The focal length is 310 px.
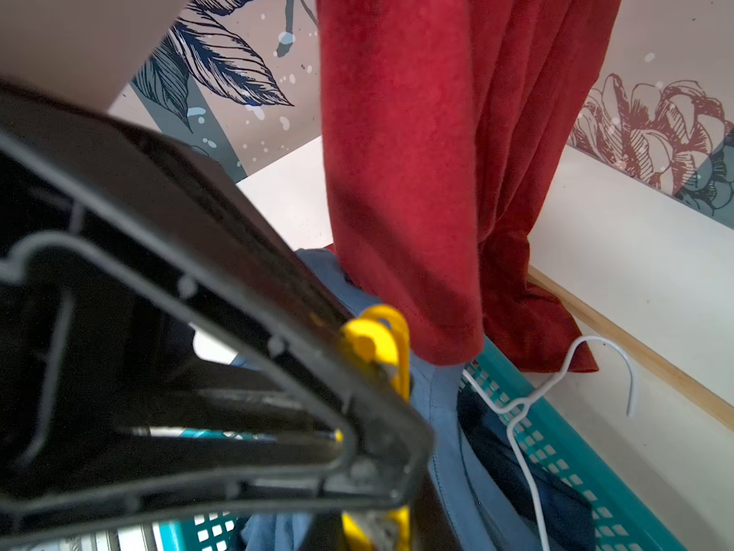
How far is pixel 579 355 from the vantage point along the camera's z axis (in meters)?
0.325

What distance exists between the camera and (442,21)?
7.4 centimetres

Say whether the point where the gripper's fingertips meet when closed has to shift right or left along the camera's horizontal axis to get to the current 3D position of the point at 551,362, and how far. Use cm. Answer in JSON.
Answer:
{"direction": "right", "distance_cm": 19.5}

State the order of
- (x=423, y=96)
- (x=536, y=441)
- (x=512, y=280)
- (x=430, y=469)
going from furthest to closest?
(x=512, y=280) > (x=536, y=441) > (x=430, y=469) > (x=423, y=96)

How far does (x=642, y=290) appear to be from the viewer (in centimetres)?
36.4

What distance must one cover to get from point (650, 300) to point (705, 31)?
12.25 inches

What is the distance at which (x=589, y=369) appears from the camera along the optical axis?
0.319 meters

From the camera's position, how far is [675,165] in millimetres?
440

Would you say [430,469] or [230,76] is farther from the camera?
[230,76]

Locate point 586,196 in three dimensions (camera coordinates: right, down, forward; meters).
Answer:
(0.325, -0.109, 0.447)

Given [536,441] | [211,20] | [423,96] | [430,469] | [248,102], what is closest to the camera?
[423,96]

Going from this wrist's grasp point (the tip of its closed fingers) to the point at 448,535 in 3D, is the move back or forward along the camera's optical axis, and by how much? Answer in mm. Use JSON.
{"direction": "back", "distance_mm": 34}

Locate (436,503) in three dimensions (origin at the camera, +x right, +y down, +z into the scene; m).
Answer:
(0.016, 0.047, 0.069)

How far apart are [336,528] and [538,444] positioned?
22.4cm

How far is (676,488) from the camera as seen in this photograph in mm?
267

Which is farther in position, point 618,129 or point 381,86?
point 618,129

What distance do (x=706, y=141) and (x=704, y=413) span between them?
0.341 meters

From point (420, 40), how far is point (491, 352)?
0.221 meters

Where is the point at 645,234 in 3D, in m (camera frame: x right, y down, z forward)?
(0.372, -0.051, 0.402)

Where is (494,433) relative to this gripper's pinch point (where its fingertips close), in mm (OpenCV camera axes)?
(100, 69, 153)

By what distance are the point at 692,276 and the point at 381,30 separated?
19.25 inches

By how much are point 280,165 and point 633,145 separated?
0.585 meters

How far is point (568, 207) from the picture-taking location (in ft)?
1.445

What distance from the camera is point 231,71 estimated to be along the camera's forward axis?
514 millimetres

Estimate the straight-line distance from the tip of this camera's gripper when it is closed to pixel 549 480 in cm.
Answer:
20.1

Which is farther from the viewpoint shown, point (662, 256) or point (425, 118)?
point (662, 256)

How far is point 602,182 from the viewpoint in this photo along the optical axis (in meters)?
0.457
